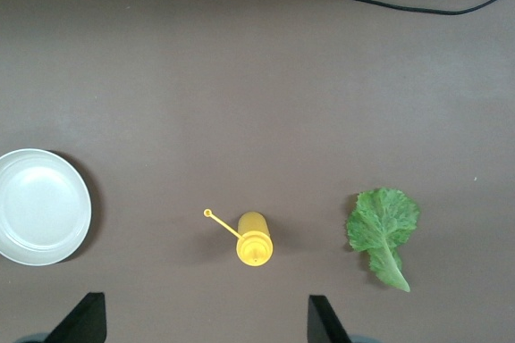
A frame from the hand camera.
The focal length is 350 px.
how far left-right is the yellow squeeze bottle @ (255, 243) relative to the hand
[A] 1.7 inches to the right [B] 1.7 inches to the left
A
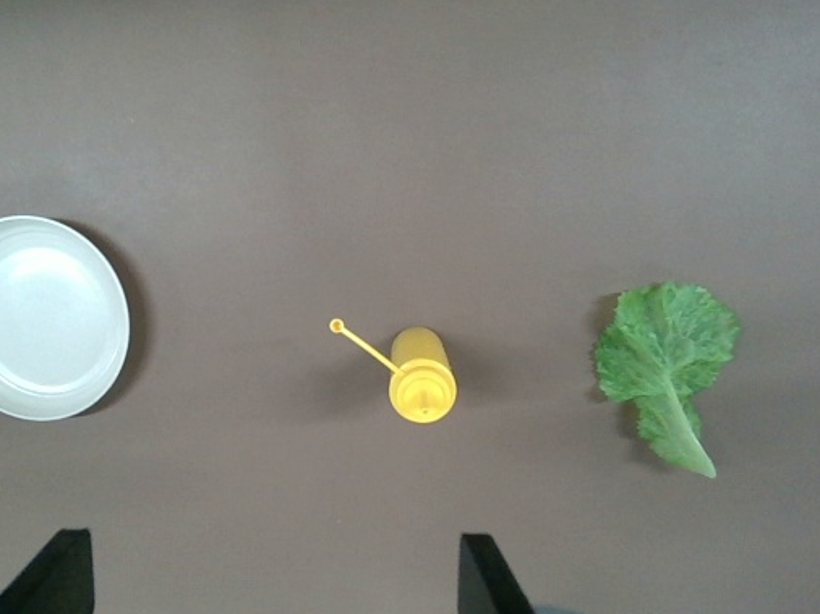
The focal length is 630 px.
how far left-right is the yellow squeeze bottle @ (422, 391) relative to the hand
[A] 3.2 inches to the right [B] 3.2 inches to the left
A
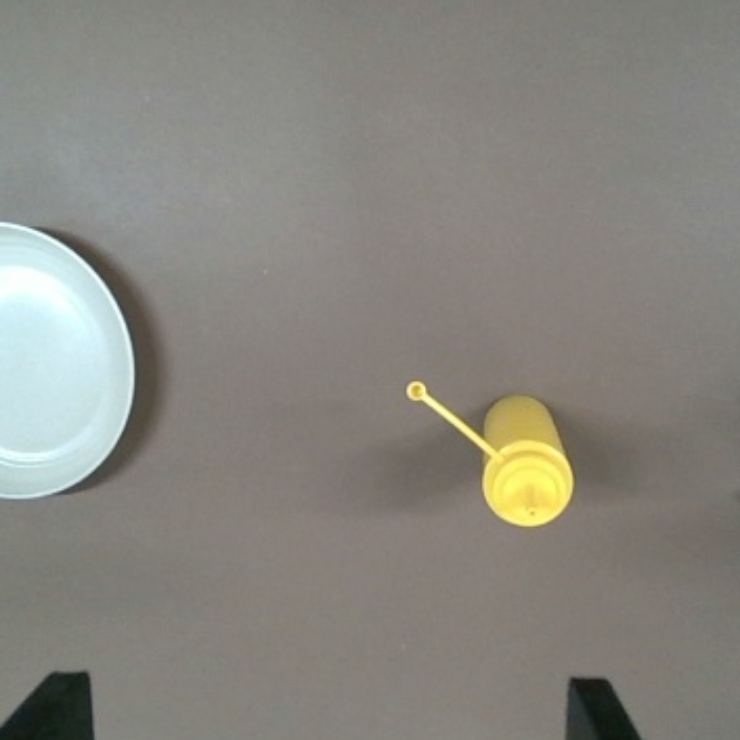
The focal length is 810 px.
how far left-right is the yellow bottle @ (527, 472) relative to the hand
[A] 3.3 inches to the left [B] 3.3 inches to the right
B
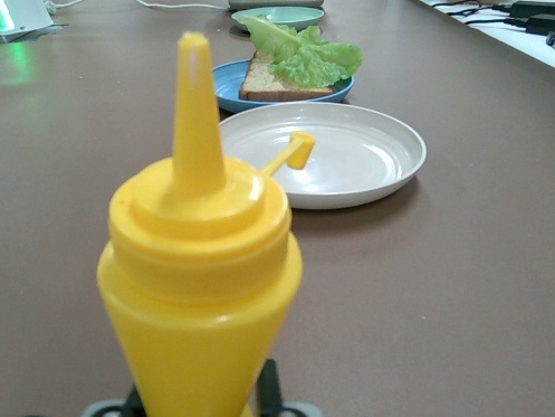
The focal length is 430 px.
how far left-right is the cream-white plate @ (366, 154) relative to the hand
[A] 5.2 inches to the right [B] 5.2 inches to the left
A
